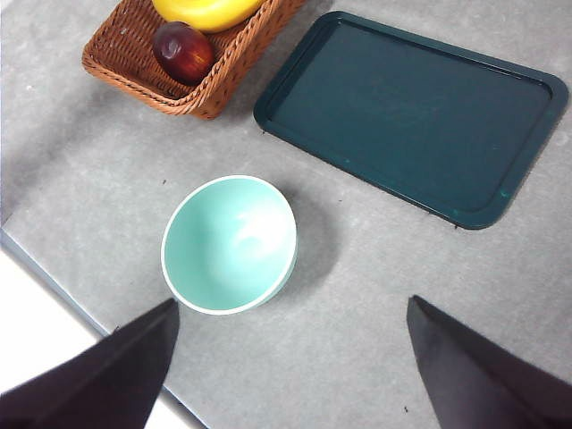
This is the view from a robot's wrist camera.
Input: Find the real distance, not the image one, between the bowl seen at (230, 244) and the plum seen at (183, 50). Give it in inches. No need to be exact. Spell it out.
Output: Eight inches
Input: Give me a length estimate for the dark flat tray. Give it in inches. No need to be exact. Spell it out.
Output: Eleven inches
